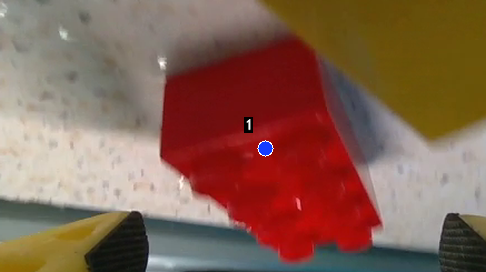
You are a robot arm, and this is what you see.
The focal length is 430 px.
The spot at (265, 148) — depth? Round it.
8 centimetres.
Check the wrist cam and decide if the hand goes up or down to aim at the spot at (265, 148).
Up.
